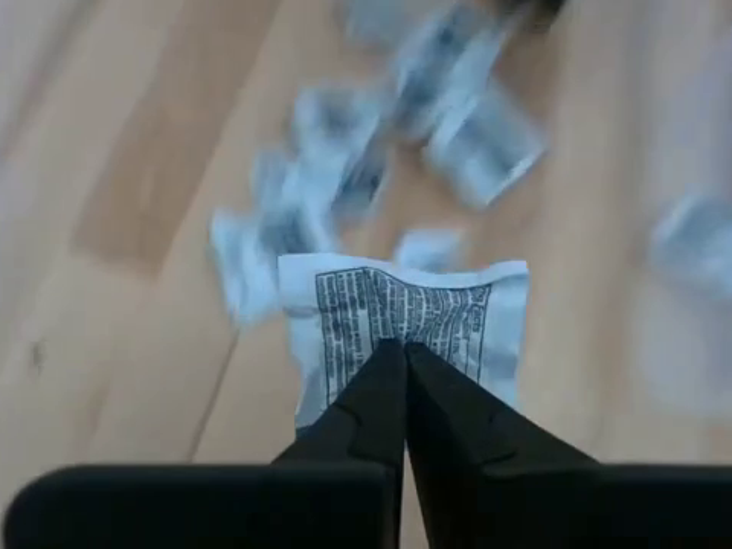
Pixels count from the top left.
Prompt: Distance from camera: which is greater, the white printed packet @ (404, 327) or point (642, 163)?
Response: Of the white printed packet @ (404, 327) and point (642, 163), the one sitting further away is point (642, 163).

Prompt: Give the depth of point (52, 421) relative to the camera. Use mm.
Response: Looking through the camera, point (52, 421) is about 198 mm away.

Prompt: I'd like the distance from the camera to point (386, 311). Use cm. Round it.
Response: The depth of point (386, 311) is 11 cm.

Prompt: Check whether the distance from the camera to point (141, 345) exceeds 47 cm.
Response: No.

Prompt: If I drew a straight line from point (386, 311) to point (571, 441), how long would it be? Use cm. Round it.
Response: In the real scene, point (386, 311) and point (571, 441) are separated by 16 cm, point to point.

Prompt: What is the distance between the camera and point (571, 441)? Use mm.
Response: From the lens, point (571, 441) is about 224 mm away.

